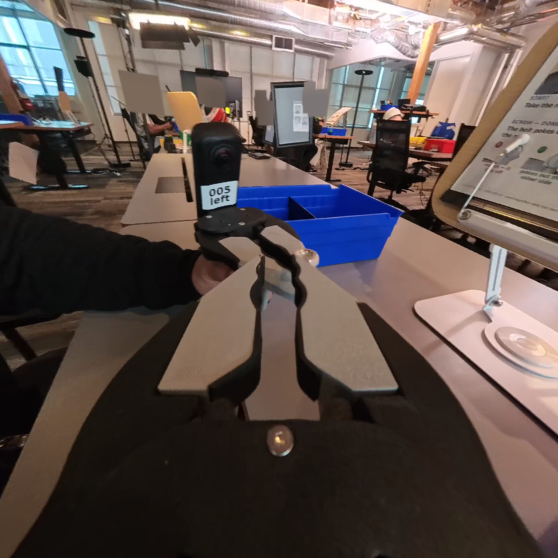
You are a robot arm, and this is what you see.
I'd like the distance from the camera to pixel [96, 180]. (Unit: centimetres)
Close to 373.5 cm.
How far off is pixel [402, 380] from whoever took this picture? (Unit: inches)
Approximately 2.6 in.
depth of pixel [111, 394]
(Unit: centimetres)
Roughly 6.2 cm.
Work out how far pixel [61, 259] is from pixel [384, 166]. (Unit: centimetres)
About 312.6 cm.
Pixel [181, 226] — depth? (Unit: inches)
22.5 in or so.
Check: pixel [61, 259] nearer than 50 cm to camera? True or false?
True
